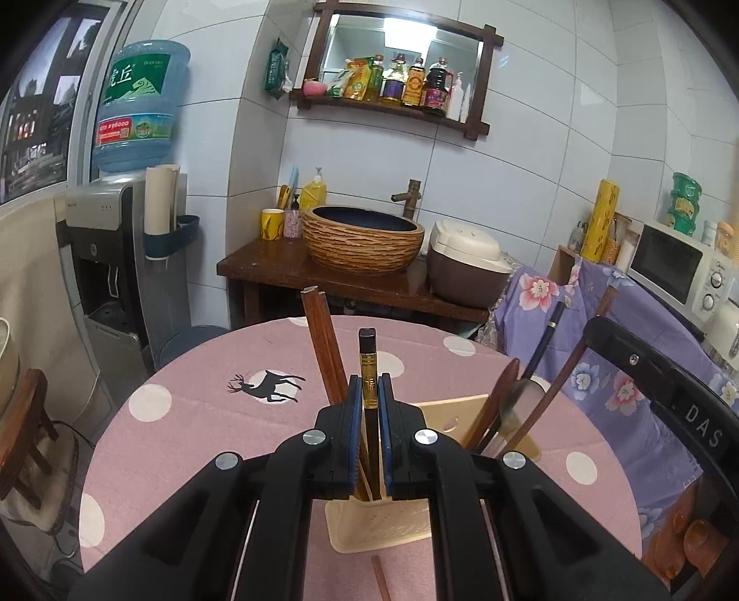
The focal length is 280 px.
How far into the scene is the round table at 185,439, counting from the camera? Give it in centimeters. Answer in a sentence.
The photo places the round table at 185,439 at a depth of 26.1 centimetres.
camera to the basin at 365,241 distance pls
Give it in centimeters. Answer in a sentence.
The distance from the camera to the basin at 365,241 is 71.3 centimetres.
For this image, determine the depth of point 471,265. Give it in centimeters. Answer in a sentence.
Measured from the camera, point 471,265 is 66.1 centimetres away.
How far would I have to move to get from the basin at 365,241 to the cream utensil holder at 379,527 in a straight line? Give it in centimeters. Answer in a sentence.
The 3D distance between the basin at 365,241 and the cream utensil holder at 379,527 comes to 64.7 centimetres.
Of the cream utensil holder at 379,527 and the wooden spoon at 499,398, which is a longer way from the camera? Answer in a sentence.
Of the pair the cream utensil holder at 379,527 and the wooden spoon at 499,398, the one farther out is the wooden spoon.
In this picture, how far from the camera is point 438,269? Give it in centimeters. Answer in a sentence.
Measured from the camera, point 438,269 is 72.6 centimetres away.
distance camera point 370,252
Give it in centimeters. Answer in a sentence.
Measured from the camera, point 370,252 is 73.6 centimetres away.
